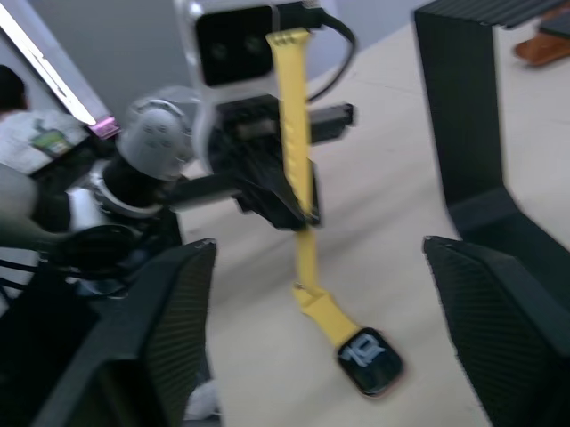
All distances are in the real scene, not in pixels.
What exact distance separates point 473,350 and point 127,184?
0.311 meters

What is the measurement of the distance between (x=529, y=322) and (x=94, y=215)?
0.346m

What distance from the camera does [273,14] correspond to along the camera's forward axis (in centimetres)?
18.2

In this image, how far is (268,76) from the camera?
20.2cm

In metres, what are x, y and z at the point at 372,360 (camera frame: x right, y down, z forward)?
(0.057, 0.094, 0.225)

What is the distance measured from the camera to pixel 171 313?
6.7cm

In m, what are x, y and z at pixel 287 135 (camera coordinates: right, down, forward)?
(0.001, -0.032, 0.147)

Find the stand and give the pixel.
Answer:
[463, 133]

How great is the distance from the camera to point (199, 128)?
211 mm

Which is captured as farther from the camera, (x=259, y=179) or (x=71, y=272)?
(x=71, y=272)

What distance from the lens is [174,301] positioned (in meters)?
0.068

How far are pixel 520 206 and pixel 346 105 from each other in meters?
0.175

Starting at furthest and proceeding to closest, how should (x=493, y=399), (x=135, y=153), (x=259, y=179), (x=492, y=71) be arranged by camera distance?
(x=135, y=153), (x=492, y=71), (x=259, y=179), (x=493, y=399)

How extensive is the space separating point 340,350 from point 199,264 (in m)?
0.182

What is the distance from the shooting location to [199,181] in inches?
8.25

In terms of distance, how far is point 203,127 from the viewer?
20.8cm

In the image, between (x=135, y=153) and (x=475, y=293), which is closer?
(x=475, y=293)

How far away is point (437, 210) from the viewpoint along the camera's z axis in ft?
1.031
